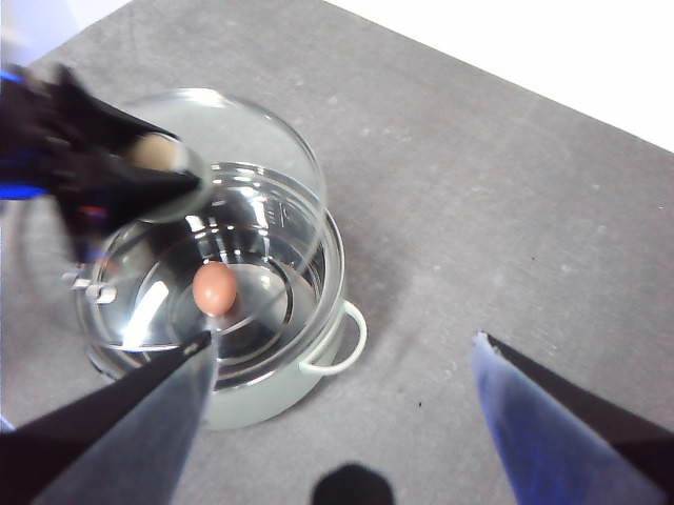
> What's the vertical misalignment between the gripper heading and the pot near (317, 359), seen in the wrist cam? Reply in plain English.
That's 6.4 inches down, gripper frame.
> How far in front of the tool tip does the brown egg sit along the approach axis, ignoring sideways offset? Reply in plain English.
Roughly 11.8 inches ahead of the tips.
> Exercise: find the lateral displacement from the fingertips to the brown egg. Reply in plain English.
Around 4.9 inches to the left.
